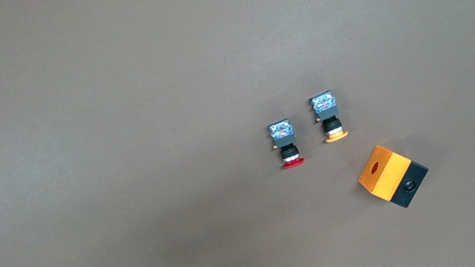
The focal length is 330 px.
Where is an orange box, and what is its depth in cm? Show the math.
Location: (390, 175)
Endpoints: (366, 164), (416, 189)
Span in the image = sqrt((416 - 366)^2 + (189 - 164)^2) = 56 px
Real span: about 9.1 cm
Distance = focal length * real span / span in the image = 330 * 9.1 / 56 = 53.6 cm
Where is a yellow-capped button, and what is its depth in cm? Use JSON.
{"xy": [329, 116], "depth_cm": 52.3}
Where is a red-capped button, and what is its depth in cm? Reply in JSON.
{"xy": [286, 144], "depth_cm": 53.0}
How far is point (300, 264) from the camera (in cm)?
61.7
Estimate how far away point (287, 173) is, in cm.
57.2
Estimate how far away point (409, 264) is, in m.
0.627
